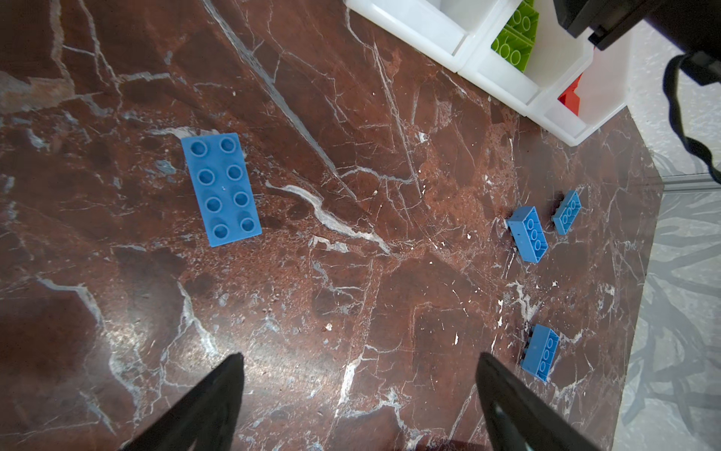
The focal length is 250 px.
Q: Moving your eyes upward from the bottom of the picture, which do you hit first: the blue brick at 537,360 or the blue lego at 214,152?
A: the blue brick
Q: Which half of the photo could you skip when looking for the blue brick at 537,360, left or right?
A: left
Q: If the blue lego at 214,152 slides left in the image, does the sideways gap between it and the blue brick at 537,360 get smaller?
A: no
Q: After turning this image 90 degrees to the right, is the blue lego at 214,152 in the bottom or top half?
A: top
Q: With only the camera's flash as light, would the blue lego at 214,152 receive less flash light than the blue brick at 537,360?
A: no
